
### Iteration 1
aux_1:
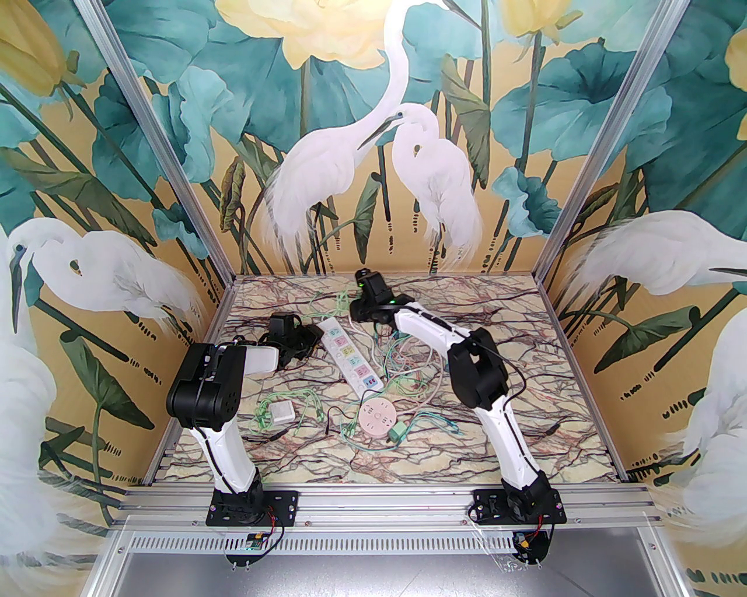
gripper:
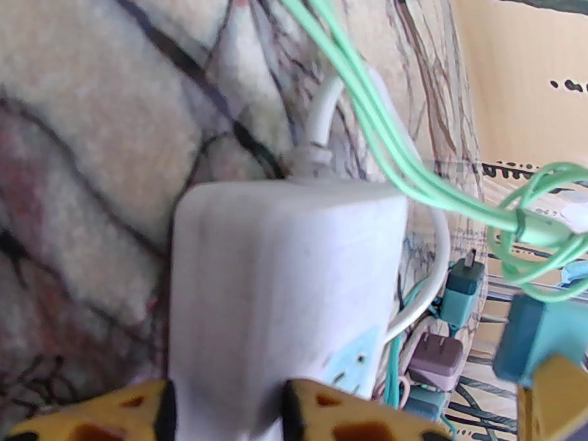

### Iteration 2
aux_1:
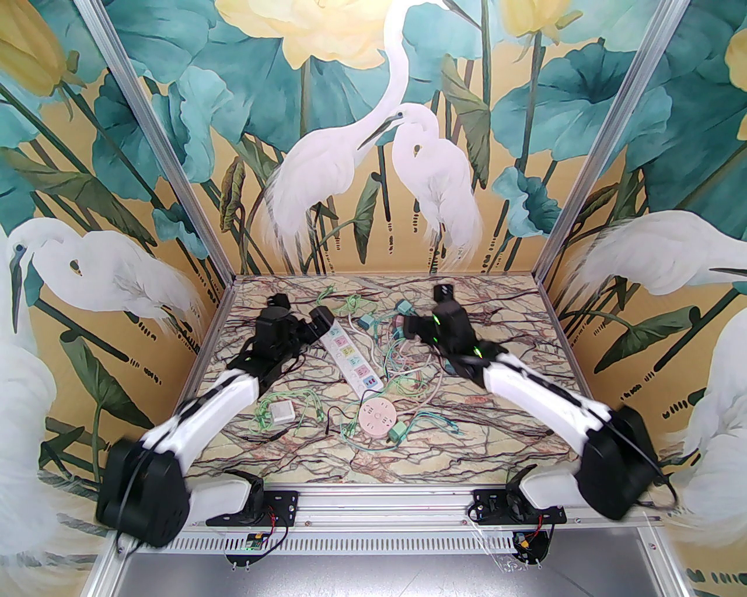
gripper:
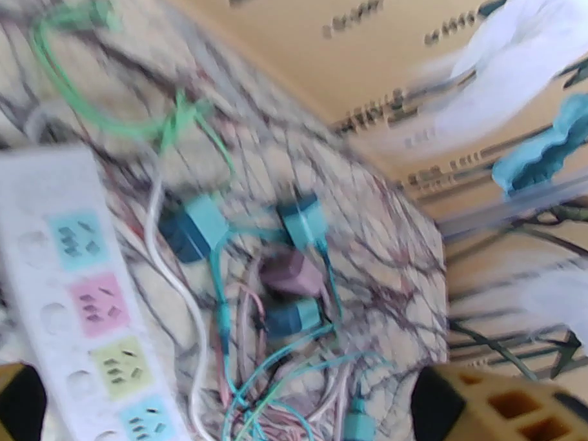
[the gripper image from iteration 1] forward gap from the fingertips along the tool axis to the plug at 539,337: 2.5 centimetres
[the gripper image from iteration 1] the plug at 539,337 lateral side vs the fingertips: right
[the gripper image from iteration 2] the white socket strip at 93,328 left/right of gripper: left
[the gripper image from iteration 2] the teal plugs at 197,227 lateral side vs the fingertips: left
